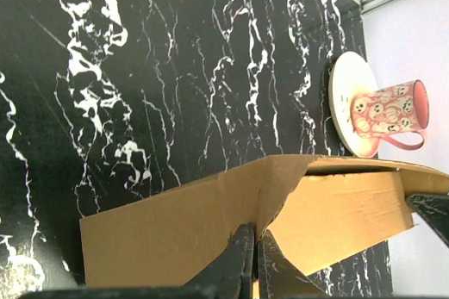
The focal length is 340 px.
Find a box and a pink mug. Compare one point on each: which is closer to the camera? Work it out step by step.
Box: pixel (327, 208), depth ≈ 21.1 cm
Pink mug: pixel (394, 109), depth ≈ 58.2 cm
Comparison: 21.1 < 58.2
Closer to the camera: box
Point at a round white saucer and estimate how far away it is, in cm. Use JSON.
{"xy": [352, 77], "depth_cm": 65.2}
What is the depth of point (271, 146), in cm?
47.4
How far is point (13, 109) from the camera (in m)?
0.253
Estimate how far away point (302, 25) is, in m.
0.555
